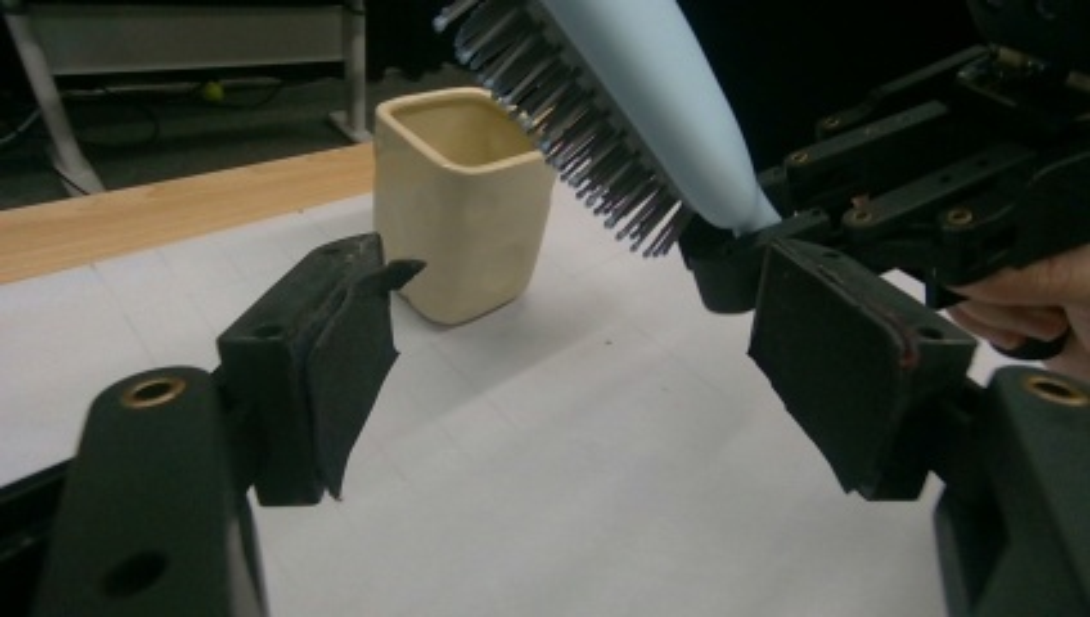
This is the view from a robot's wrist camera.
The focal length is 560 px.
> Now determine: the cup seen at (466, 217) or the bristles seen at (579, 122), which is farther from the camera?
Farther: the cup
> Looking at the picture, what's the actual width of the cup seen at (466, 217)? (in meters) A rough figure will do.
My estimate is 0.10 meters.
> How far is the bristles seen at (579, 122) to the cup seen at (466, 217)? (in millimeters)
Close to 140 millimeters.
